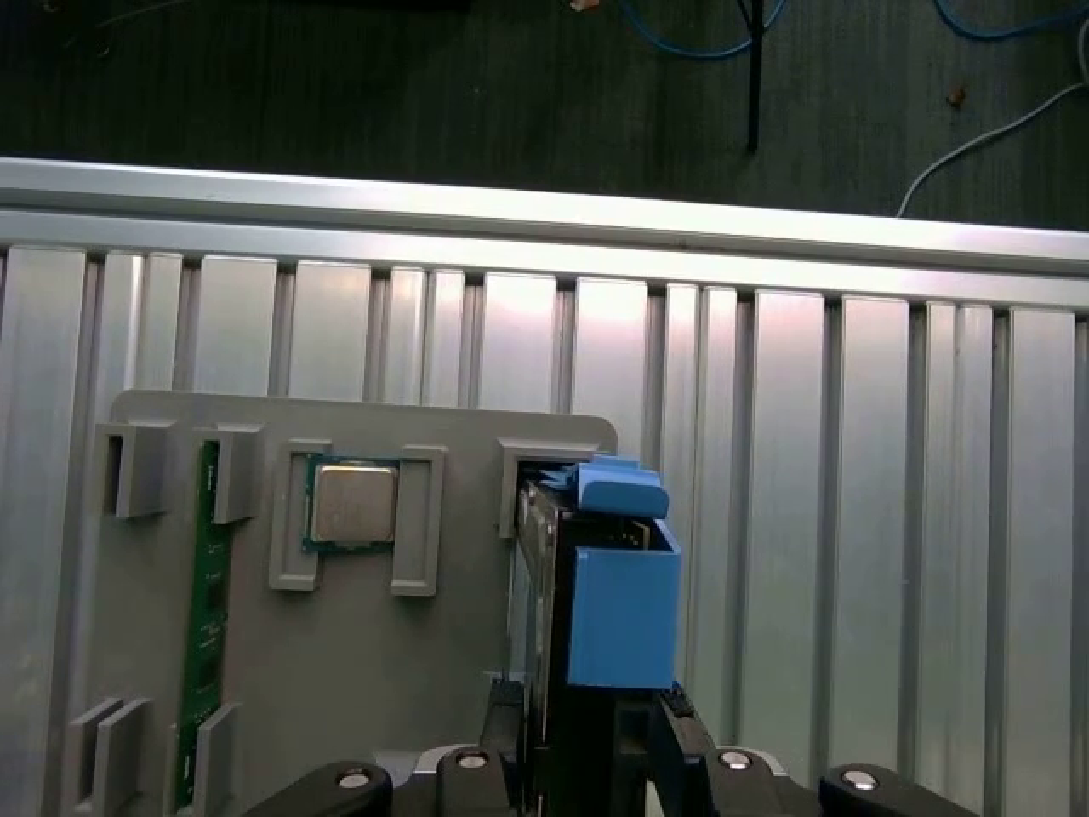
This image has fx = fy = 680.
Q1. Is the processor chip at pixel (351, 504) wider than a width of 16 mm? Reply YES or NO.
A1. YES

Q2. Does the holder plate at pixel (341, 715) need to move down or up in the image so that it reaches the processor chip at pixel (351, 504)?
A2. up

